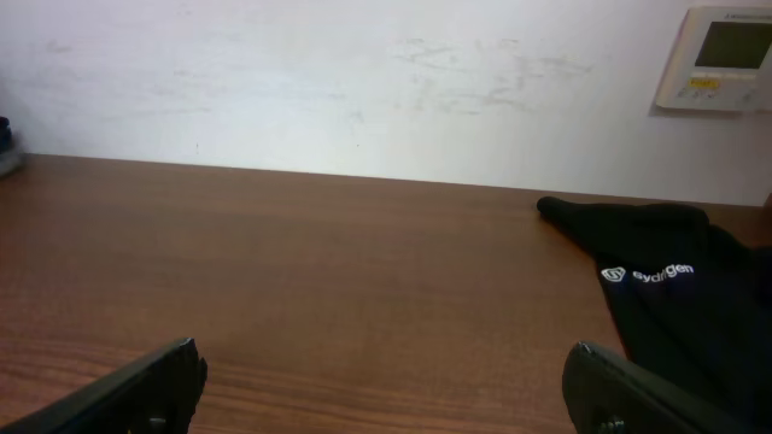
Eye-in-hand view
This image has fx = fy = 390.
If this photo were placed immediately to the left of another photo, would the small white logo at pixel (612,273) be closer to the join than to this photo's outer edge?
yes
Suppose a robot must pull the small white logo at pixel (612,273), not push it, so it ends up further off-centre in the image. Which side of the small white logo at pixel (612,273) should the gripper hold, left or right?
right
